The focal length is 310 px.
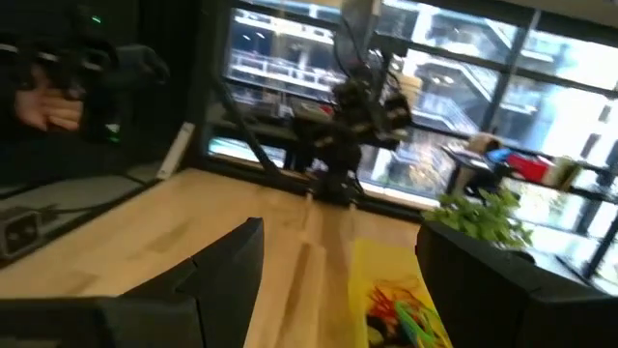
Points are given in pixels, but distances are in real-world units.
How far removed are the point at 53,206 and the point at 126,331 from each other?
566 millimetres

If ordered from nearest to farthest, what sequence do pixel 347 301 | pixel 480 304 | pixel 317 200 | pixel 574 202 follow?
pixel 480 304 < pixel 347 301 < pixel 317 200 < pixel 574 202

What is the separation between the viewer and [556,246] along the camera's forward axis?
321.7 centimetres

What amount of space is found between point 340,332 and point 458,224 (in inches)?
11.64

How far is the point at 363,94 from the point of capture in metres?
0.570

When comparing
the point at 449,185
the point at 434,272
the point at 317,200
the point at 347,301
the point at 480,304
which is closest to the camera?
the point at 480,304

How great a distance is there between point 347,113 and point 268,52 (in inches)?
124.12

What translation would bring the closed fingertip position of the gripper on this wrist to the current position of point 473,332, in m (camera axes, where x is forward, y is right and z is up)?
(-0.035, 0.028, -0.019)

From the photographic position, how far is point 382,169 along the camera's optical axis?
3.524 metres

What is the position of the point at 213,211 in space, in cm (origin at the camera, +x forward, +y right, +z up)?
(58.9, -18.8, -6.7)

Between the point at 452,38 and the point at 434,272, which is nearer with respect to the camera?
the point at 434,272

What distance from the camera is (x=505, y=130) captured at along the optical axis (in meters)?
3.434

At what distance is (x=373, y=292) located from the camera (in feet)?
1.486

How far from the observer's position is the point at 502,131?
3.440m

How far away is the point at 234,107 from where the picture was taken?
75.5 centimetres

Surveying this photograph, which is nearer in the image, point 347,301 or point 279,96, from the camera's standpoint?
point 347,301

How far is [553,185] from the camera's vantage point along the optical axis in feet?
7.370

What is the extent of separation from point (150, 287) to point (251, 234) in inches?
1.31

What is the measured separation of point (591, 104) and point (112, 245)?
437.7 cm

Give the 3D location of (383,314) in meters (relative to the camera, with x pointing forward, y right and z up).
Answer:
(0.399, 0.090, -0.178)

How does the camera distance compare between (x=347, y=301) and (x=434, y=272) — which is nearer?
(x=434, y=272)

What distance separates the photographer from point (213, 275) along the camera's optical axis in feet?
0.217

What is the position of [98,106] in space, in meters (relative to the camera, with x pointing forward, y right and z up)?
(0.749, -0.521, 0.165)

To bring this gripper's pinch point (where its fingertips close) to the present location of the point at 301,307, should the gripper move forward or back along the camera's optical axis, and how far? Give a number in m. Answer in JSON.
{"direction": "forward", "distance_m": 0.287}

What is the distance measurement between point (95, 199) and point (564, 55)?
422.8 cm

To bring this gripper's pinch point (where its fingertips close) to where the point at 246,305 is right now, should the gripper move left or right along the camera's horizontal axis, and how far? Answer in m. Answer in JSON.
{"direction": "left", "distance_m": 0.029}

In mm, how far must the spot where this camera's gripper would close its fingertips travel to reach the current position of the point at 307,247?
448
